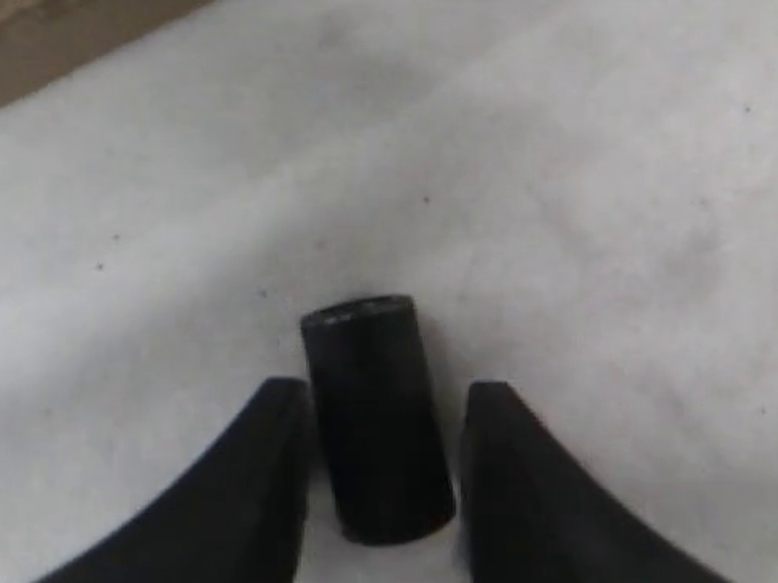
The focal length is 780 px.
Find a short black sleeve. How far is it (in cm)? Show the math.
Pixel: (380, 418)
Endpoints: (317, 433), (435, 410)
Apparent size = sqrt((435 - 317)**2 + (433 - 410)**2) = 120 px
Actual size ~ 1.7 cm
Distance = focal length * actual size / apparent size = 780 * 1.7 / 120 = 11.1 cm
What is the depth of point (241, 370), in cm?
12.1
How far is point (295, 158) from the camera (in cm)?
12.1
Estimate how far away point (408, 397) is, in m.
0.108
